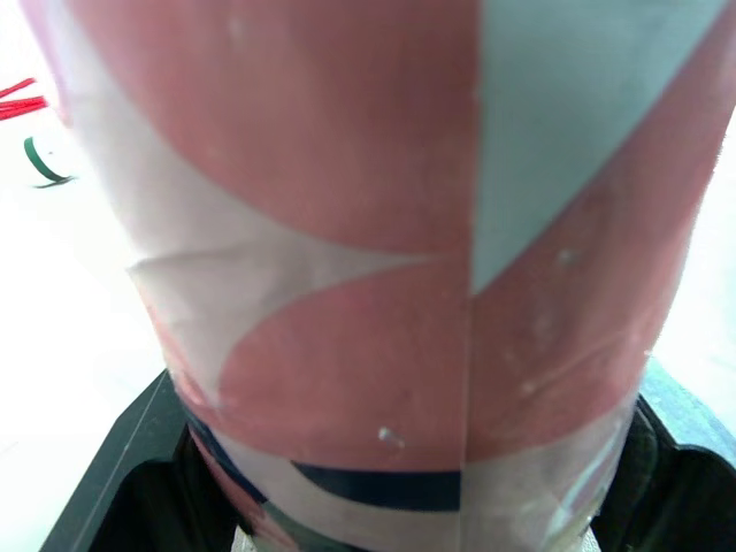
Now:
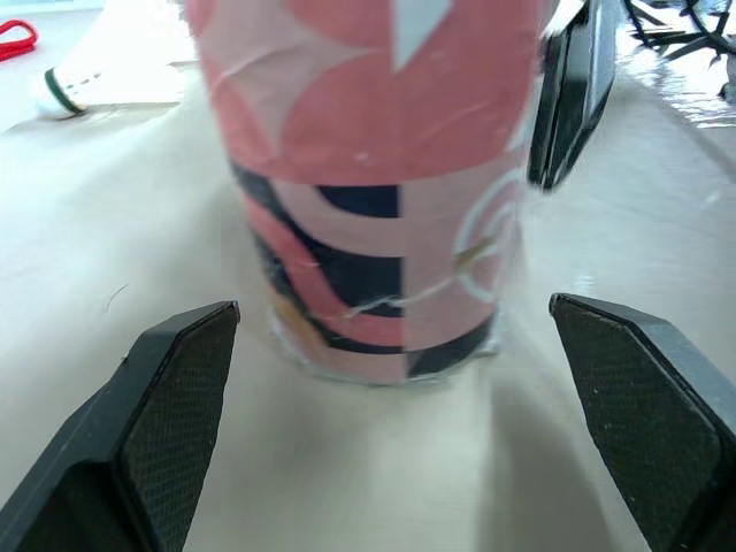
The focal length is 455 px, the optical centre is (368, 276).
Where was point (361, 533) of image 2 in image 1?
out of view
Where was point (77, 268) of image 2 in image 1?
out of view
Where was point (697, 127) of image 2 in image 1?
out of view
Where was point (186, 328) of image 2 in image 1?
on the gripper
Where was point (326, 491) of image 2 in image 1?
out of view
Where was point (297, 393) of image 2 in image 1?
out of view
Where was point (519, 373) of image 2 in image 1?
out of view
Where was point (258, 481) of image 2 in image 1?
out of view
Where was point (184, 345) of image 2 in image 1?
on the gripper
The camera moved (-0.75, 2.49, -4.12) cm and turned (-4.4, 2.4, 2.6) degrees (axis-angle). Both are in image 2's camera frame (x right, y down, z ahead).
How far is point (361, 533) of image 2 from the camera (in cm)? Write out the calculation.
Same point in image 1: out of view, so can't triangulate
Estimated depth ≈ 8.1 cm
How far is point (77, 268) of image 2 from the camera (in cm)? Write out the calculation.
Same point in image 1: out of view, so can't triangulate
Estimated depth ≈ 14.8 cm
